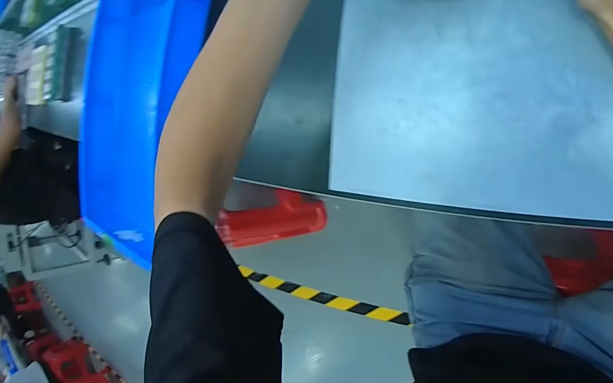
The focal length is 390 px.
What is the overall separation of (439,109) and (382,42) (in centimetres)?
8.4

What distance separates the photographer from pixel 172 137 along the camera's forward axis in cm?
29.5

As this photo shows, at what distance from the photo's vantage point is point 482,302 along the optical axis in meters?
0.46

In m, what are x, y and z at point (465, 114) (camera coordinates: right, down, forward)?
(0.130, -0.063, 0.293)

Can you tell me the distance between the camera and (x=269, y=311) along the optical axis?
1.165ft

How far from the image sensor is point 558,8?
0.23m

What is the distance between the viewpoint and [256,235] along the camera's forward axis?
1.20m

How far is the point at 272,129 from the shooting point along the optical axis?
440mm

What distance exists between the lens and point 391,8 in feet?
1.05

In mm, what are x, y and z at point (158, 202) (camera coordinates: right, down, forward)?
(-129, 13, 316)

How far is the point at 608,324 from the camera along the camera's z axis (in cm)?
38.2

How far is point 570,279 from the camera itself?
20.52 inches

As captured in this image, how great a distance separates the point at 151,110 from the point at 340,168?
0.27m

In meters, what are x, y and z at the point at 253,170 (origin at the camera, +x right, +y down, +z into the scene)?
(-0.063, -0.023, 0.458)
